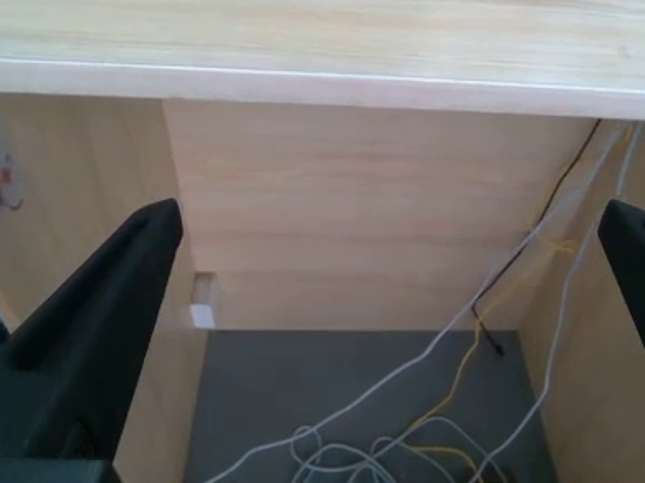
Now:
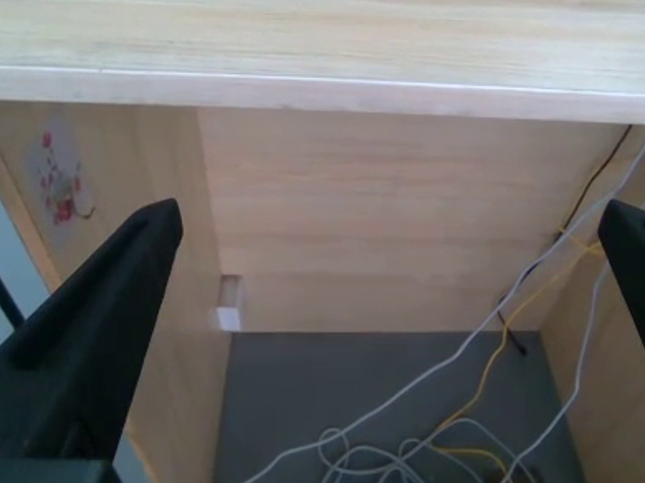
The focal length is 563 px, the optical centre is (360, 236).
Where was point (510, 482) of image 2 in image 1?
[480, 480]
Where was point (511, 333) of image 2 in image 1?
[487, 332]
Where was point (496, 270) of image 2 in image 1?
[470, 268]
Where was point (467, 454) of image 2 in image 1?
[439, 451]
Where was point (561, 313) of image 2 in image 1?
[535, 312]
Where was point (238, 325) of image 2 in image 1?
[212, 322]
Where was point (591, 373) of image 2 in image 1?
[562, 371]
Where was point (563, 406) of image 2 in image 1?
[533, 405]
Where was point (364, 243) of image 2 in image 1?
[336, 241]
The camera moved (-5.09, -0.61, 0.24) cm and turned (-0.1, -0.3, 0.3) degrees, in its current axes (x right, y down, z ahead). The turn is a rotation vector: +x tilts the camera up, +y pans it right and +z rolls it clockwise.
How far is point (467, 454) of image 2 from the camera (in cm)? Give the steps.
Same point in image 1: (439, 451)
Lens distortion: small
Without the rotation = (439, 451) rotated by (0.1, 0.3, -0.3) degrees = (443, 450)
Shift in x = 443 - 467 = -24 px
Pixels from centre = 443 - 360 = 83 px
Depth = (focal length * move right - pixels from centre * move ahead) / shift = (563 * (-5.09) - 83 * 0.24) / (-24) = (-2865.67 - 19.92) / (-24) = -2885.59 / (-24) = 120.2 cm
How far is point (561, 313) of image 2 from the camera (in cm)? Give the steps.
Same point in image 1: (535, 312)
Lens distortion: small
Without the rotation = (535, 312) rotated by (0.1, 0.3, -0.3) degrees = (539, 310)
Shift in x = 539 - 561 = -22 px
Pixels from centre = 539 - 360 = 179 px
Depth = (focal length * move right - pixels from centre * move ahead) / shift = (563 * (-5.09) - 179 * 0.24) / (-22) = (-2865.67 - 42.96) / (-22) = -2908.63 / (-22) = 132.2 cm
